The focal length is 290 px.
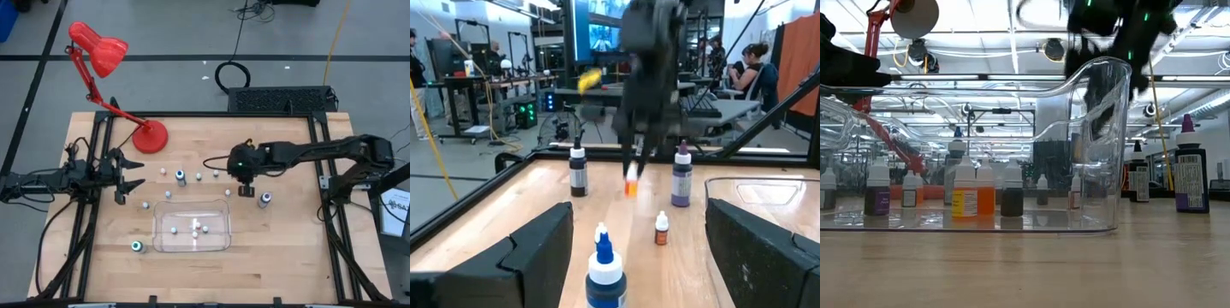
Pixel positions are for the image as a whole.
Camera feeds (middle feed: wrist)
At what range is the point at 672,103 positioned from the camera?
394 mm

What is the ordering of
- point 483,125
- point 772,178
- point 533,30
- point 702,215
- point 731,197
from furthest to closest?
point 533,30, point 483,125, point 772,178, point 731,197, point 702,215

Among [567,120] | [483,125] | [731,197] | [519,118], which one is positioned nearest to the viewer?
[731,197]

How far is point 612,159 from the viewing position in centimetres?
76.3

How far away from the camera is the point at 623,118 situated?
1.327 feet

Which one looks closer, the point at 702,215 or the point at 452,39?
the point at 702,215

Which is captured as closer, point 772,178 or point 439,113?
point 772,178

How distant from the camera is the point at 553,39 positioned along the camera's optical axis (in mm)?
5114

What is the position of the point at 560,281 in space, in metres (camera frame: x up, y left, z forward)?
(-0.039, 0.017, 0.086)

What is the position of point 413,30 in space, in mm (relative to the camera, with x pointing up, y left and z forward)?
(1968, 3226, 4526)

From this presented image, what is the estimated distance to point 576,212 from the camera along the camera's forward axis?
502 millimetres

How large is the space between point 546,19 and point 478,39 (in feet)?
3.901

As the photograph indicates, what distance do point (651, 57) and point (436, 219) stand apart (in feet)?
1.347

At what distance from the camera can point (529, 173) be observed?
0.679 meters

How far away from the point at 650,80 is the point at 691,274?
24.7 centimetres

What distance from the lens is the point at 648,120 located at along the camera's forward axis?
395mm

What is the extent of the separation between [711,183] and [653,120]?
292 mm

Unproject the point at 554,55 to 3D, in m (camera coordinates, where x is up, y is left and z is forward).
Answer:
(1.683, 1.037, 4.928)

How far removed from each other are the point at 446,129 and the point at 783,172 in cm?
462.0

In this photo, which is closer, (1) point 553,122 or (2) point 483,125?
(1) point 553,122

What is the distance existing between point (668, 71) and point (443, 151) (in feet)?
12.583

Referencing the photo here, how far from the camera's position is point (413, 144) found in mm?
3910

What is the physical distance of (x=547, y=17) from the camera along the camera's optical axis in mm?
5095
